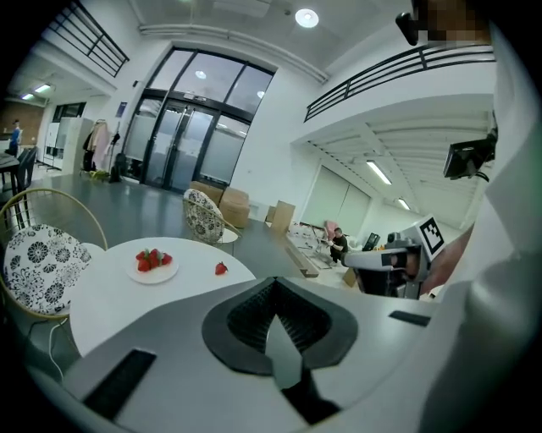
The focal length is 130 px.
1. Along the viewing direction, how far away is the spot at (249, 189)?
Looking through the camera, the spot at (249, 189) is about 3356mm away.
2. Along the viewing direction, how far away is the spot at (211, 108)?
Looking through the camera, the spot at (211, 108) is about 2668mm away.
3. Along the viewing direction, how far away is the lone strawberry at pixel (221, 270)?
Looking through the camera, the lone strawberry at pixel (221, 270) is about 356mm away.
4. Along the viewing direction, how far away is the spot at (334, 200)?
Looking through the camera, the spot at (334, 200) is about 4397mm away.
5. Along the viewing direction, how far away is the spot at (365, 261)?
Looking through the camera, the spot at (365, 261) is about 169mm away.
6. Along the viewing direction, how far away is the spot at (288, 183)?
Looking through the camera, the spot at (288, 183) is about 3634mm away.
